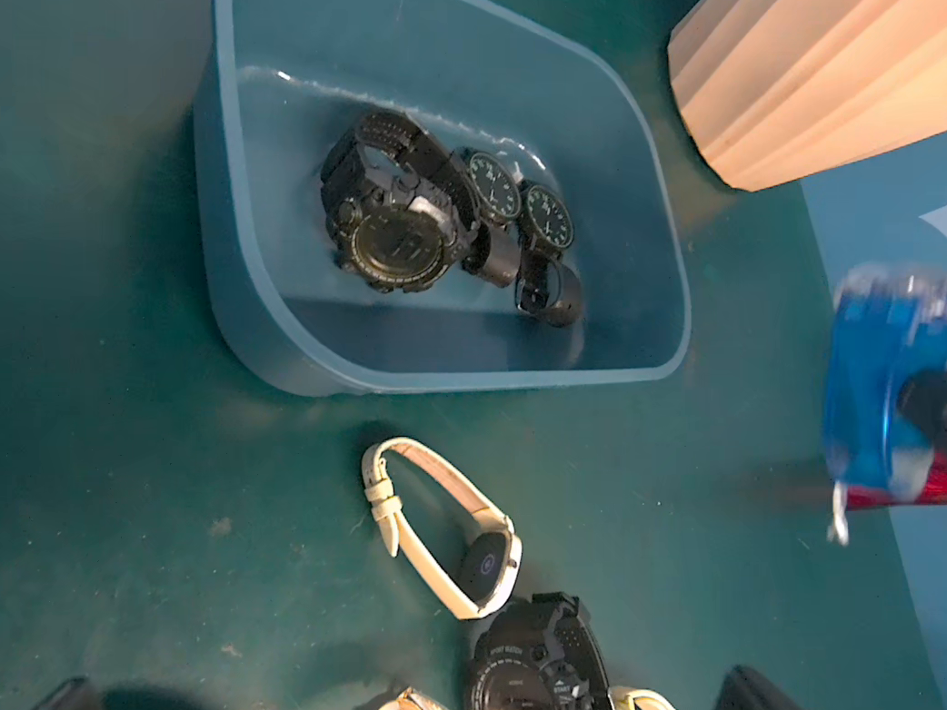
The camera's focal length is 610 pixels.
Can you say whether the cream watch seen at (483, 582) must move left to come in line with the gripper, which is not moving? Write 1 for yes and 0 for no. 1
if the chunky black watch seen at (537, 676) stays where it is, does the gripper have to go left to line up with it? Write 1 for yes and 0 for no. 0
